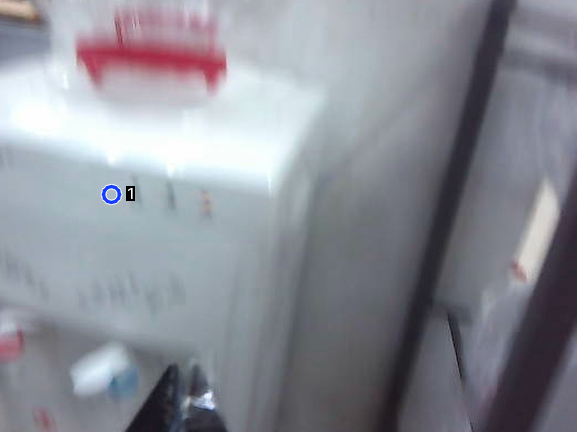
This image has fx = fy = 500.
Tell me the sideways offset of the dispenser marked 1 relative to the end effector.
left 0.073 metres
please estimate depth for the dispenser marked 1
roughly 0.337 metres
